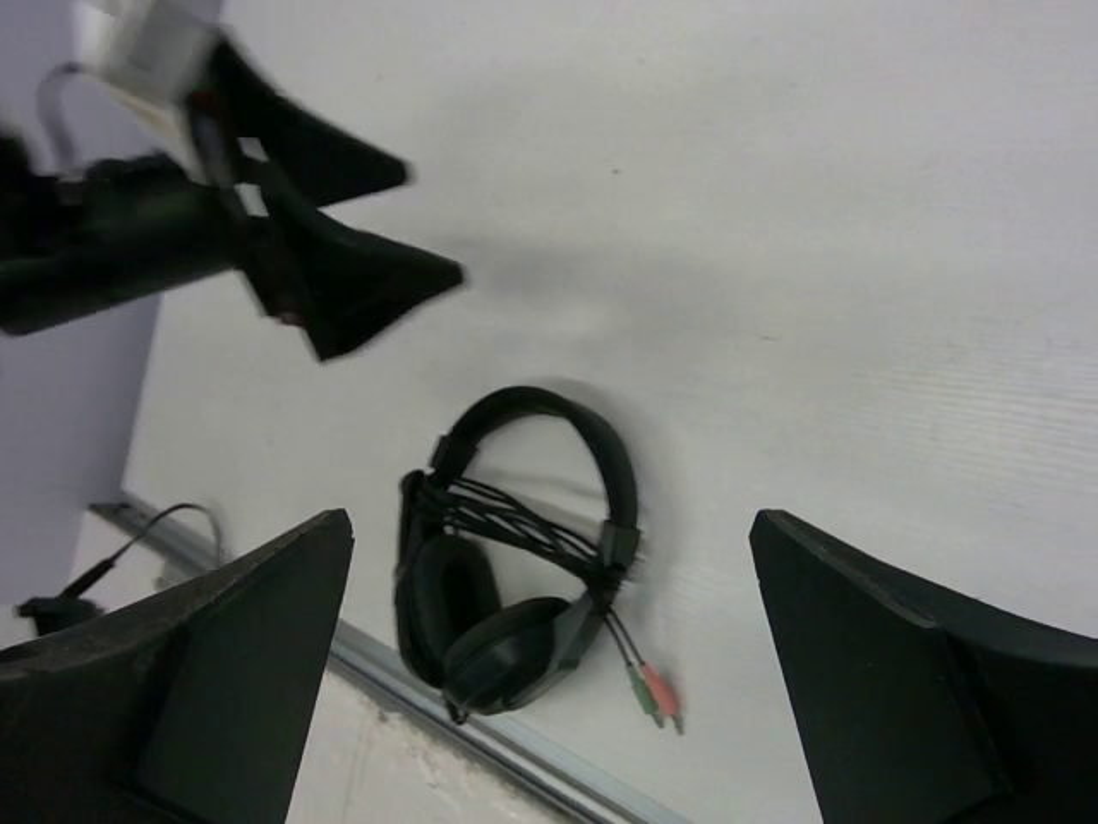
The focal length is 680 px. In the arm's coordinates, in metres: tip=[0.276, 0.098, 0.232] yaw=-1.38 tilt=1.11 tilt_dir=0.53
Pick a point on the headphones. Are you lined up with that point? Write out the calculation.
Headphones: pixel (489, 653)
Spot straight below the gripper: (812, 522)
Error right in the picture: about -0.162 m
Error up in the picture: about -0.070 m
Picture right, in the arm's axes = (cos(yaw), sin(yaw)) = (cos(-1.38), sin(-1.38)) = (0.190, -0.982)
Picture up, in the arm's axes = (-sin(yaw), cos(yaw)) = (0.982, 0.190)
Move = error right * picture right + error up * picture up = -0.162 * (0.190, -0.982) + (-0.070) * (0.982, 0.190) = (-0.100, 0.146) m
New position = tip + move = (0.276, 0.098) + (-0.100, 0.146) = (0.176, 0.244) m
Length of the move = sqrt((-0.100)^2 + 0.146^2) = 0.177 m
Lined up (within 0.02 m)? 0.177 >= 0.02, so no
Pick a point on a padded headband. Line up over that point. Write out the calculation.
Padded headband: pixel (508, 404)
Spot straight below the gripper: (812, 522)
Error right in the picture: about -0.180 m
Error up in the picture: about 0.077 m
Picture right, in the arm's axes = (cos(yaw), sin(yaw)) = (cos(-1.38), sin(-1.38)) = (0.190, -0.982)
Picture up, in the arm's axes = (-sin(yaw), cos(yaw)) = (0.982, 0.190)
Move = error right * picture right + error up * picture up = -0.180 * (0.190, -0.982) + 0.077 * (0.982, 0.190) = (0.041, 0.191) m
New position = tip + move = (0.276, 0.098) + (0.041, 0.191) = (0.317, 0.289) m
Length of the move = sqrt(0.041^2 + 0.191^2) = 0.195 m
Lined up to begin with (within 0.02 m)? 0.195 >= 0.02, so no
